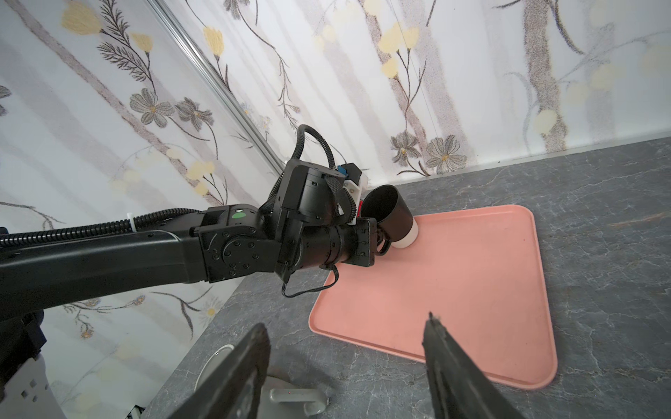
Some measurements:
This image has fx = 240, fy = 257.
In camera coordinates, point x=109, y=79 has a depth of 61.1 centimeters.
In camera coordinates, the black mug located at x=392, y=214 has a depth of 43.7 centimeters.
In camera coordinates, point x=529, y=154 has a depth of 52.3 centimeters.
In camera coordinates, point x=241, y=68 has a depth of 73.3 centimeters.
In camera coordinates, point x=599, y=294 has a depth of 27.8 centimeters.
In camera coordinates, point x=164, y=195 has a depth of 67.7 centimeters.
